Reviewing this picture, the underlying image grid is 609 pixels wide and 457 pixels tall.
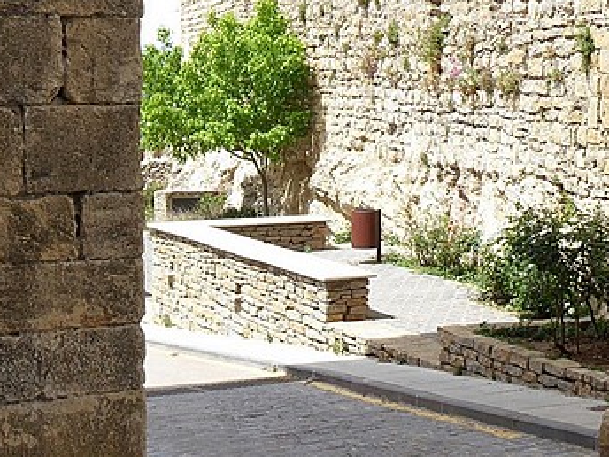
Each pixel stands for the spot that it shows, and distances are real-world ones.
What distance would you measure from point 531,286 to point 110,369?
7.12m

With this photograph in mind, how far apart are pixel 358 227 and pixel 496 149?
12.0 ft

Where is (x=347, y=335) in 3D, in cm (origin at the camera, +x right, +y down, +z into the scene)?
(39, 95, 1188)

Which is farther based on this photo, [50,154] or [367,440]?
[367,440]

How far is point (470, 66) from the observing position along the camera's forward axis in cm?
1482

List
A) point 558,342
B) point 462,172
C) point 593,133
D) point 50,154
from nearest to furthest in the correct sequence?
point 50,154
point 558,342
point 593,133
point 462,172

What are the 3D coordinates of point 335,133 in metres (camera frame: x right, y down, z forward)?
(0.46, -1.40, 19.55)

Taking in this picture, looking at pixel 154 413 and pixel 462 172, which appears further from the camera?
pixel 462 172

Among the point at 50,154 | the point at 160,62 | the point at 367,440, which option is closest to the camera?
the point at 50,154

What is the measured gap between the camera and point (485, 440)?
26.6 feet

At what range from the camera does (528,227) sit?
1105cm

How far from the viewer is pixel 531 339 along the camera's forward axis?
1034 centimetres

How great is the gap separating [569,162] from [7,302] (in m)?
9.63

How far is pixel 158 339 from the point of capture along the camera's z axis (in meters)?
13.7

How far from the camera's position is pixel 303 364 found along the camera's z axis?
11.1 meters

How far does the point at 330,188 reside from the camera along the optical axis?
64.3 ft

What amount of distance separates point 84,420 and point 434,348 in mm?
7552

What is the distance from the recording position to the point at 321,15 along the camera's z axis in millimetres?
19858

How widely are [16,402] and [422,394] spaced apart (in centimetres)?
591

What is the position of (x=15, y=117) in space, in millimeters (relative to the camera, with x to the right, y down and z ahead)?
(-750, -289, 3523)

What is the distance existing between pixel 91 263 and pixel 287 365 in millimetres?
7644

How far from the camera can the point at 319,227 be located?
17.6 metres

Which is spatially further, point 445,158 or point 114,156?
point 445,158
